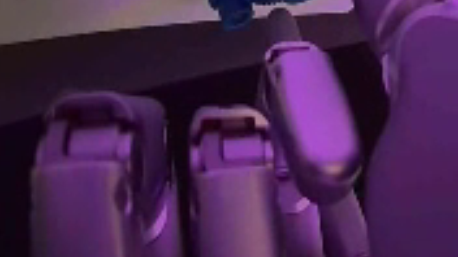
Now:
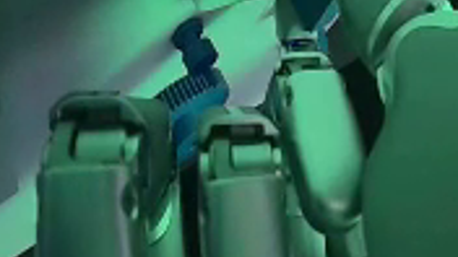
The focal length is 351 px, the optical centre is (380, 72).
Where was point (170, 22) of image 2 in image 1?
out of view
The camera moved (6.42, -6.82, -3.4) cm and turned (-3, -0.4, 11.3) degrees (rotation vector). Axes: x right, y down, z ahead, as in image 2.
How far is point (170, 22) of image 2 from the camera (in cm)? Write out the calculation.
In image 1: out of view, so can't triangulate
Estimated depth ≈ 11.5 cm
